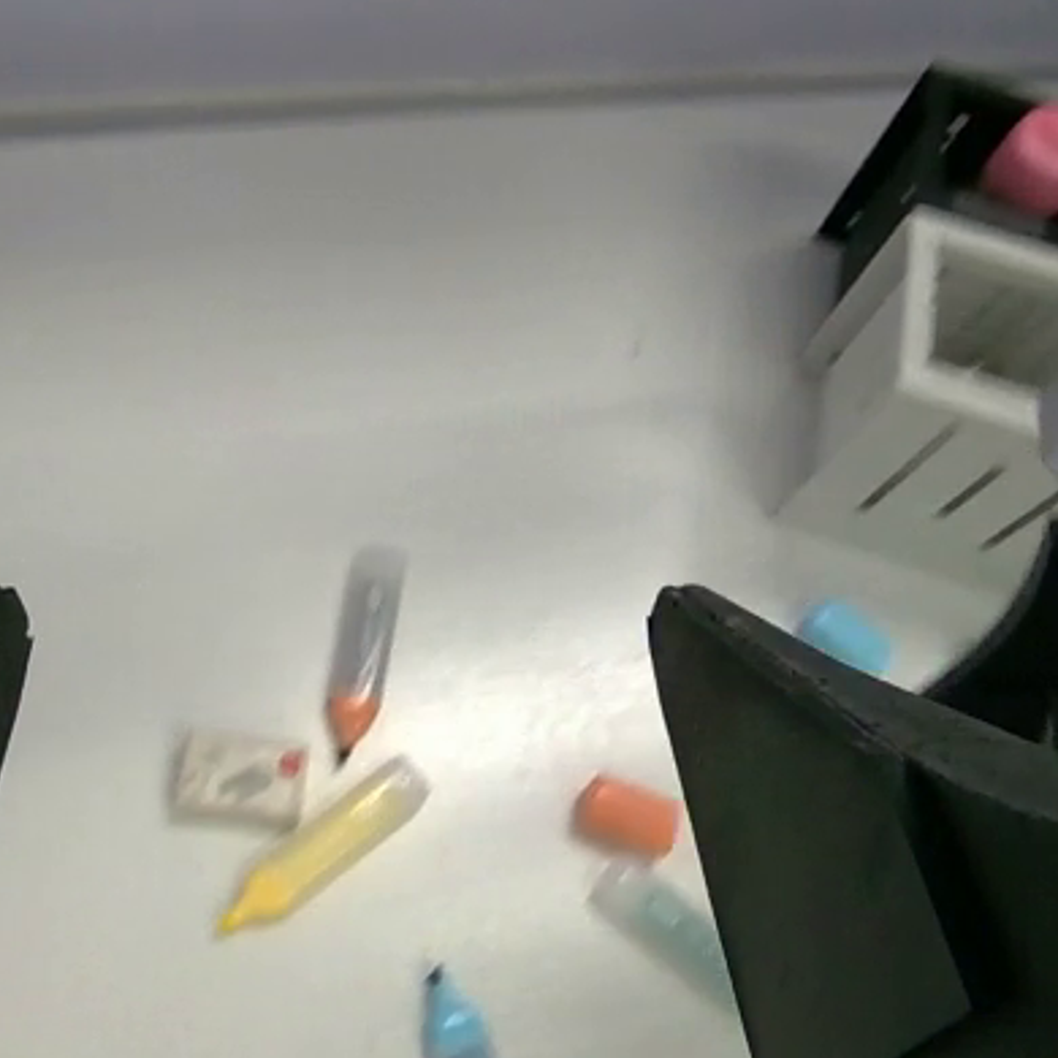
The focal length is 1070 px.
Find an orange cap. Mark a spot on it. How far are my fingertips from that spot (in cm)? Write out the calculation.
Where the fingertips would meet: at (335, 606), depth ≈ 14.9 cm
Orange cap: at (625, 815), depth ≈ 45.3 cm
Ahead = object depth - fingertip depth = 45.3 - 14.9 = 30.4 cm
Right of the fingertips ≈ 11.2 cm
Down from the fingertips ≈ 12.3 cm
Straight-line distance = √(ahead² + right² + down²) = √(30.4² + 11.2² + 12.3²) = 34.7 cm
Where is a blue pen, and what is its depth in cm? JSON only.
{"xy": [457, 1032], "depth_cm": 41.0}
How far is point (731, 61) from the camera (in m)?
0.745
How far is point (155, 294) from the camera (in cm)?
57.8
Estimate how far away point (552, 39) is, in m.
0.699
